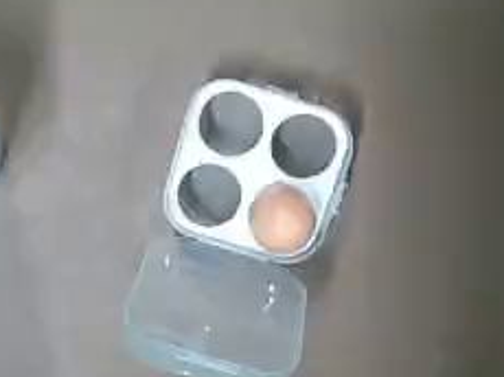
Prompt: Tell me how wide the brown egg is. Reply in plain English.
Response: 4.0 centimeters or so.

Prompt: what is distance of the brown egg to the camera
Reply in plain English.
Response: Its depth is about 51.4 centimeters.

